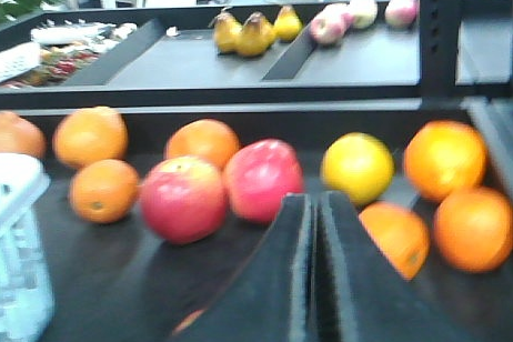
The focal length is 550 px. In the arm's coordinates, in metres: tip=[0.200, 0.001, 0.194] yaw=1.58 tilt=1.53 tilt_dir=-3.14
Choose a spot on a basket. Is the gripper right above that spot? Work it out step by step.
Basket: pixel (4, 281)
Where the gripper would land: below the picture
Error right in the picture ≈ -0.237 m
Error up in the picture ≈ 0.240 m
Picture right, in the arm's axes = (cos(yaw), sin(yaw)) = (cos(1.58), sin(1.58)) = (-0.009, 1.000)
Picture up, in the arm's axes = (-sin(yaw), cos(yaw)) = (-1.000, -0.009)
Move = error right × picture right + error up × picture up = -0.237 × (-0.009, 1.000) + 0.240 × (-1.000, -0.009) = (-0.238, -0.239) m
New position = tip + move = (0.200, 0.001) + (-0.238, -0.239) = (-0.038, -0.238) m
Distance to move = √((-0.238)² + (-0.239)²) = 0.337 m
Lined up (within 0.02 m)? 0.337 ≥ 0.02, so no
